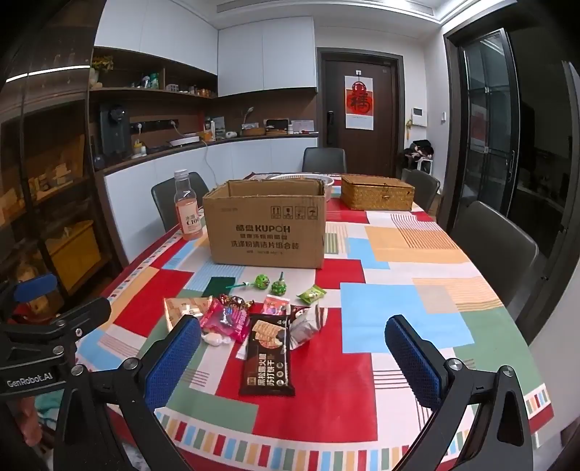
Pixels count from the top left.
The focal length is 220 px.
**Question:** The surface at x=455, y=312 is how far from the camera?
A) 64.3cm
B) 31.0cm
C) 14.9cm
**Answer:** B)

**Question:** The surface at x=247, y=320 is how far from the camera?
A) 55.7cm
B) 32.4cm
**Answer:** B)

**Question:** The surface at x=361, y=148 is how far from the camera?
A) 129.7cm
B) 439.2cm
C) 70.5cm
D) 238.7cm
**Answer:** D)

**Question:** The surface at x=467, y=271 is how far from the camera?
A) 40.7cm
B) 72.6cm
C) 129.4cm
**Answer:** A)

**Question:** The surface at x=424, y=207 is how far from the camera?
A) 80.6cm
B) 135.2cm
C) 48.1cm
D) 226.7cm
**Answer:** A)

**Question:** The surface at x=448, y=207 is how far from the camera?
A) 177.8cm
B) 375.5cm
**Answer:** A)

